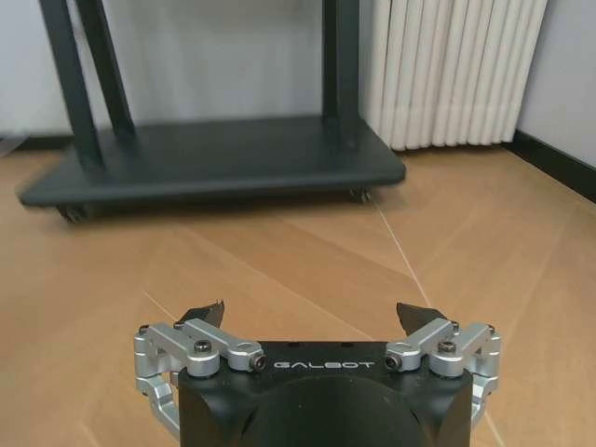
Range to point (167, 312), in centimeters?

48.0cm

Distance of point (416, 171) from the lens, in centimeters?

84.6cm

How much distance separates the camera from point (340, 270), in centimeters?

54.8cm

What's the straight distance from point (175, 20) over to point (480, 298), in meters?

0.903m

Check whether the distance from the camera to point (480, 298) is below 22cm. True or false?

false

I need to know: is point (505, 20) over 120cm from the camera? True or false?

false

